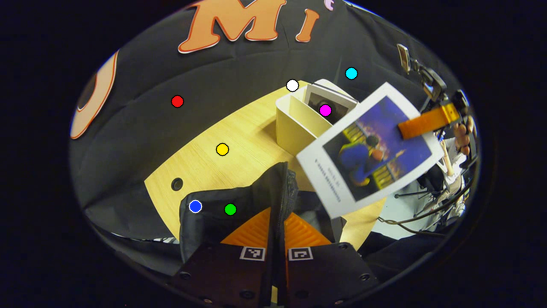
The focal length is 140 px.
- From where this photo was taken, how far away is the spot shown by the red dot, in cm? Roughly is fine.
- approx. 32 cm
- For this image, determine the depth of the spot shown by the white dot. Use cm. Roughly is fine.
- approx. 75 cm
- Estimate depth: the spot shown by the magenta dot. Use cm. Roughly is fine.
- approx. 39 cm
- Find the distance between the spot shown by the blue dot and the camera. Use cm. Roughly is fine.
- approx. 30 cm
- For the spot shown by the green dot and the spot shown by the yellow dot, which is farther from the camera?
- the spot shown by the yellow dot
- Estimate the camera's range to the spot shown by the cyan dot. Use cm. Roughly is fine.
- approx. 77 cm
